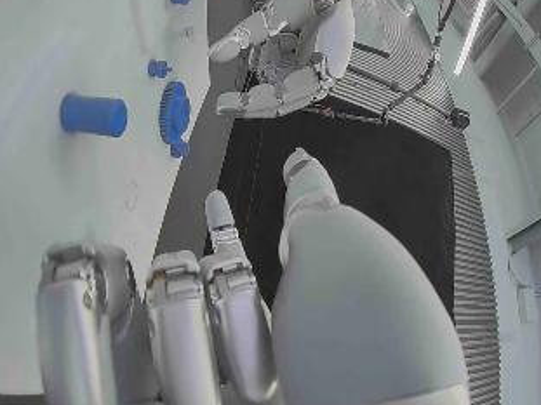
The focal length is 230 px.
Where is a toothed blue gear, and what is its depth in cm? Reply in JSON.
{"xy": [174, 108], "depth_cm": 23.3}
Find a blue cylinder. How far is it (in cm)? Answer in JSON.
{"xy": [108, 117], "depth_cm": 8.6}
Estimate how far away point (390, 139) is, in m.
1.28
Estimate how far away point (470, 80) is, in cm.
217.8
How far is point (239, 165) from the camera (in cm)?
100.3
